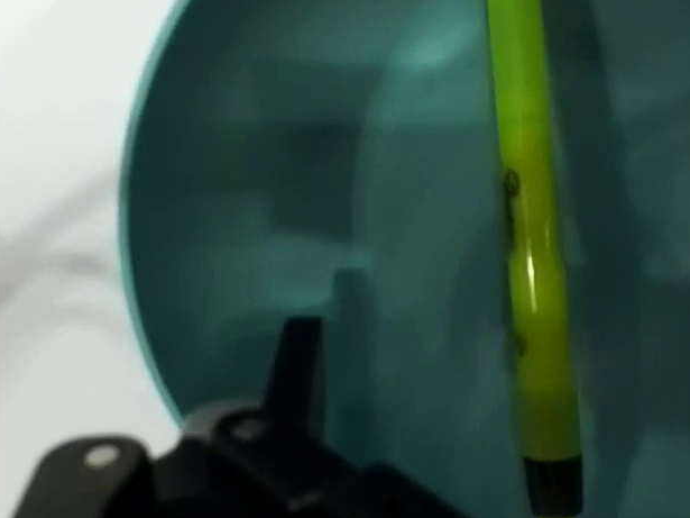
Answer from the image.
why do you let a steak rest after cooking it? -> Resting helps the meat hold on to its juices when you cut it.
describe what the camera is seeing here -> A close, slightly blurry view shows a yellow-green pen or marker with a black end in a round teal dish on a white surface, with part of a black gripper at the bottom edge.
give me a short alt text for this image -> A yellow-green pen with a black end lies in a teal dish near a black gripper.
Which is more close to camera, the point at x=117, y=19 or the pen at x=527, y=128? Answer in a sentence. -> The pen at x=527, y=128 is closer.
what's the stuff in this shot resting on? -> A round teal dish on a white surface
